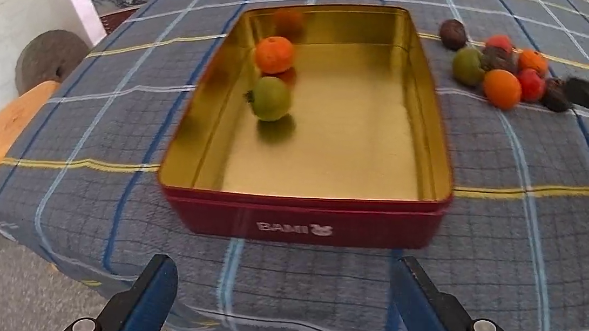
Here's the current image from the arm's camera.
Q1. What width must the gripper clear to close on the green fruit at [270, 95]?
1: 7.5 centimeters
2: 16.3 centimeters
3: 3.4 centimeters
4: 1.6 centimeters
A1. 3: 3.4 centimeters

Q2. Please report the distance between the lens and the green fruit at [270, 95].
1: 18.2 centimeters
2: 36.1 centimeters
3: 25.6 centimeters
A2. 3: 25.6 centimeters

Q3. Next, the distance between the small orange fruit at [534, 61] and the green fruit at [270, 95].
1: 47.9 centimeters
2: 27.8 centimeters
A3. 2: 27.8 centimeters

